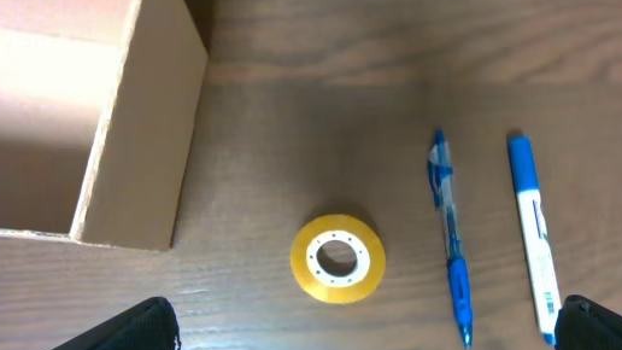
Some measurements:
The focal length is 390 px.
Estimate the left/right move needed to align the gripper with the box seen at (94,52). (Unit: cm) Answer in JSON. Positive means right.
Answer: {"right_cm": -17.6}
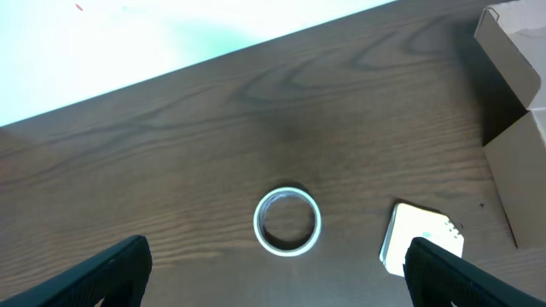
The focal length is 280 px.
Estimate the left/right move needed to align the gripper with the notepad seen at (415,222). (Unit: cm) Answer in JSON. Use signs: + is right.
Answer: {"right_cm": 17.5}
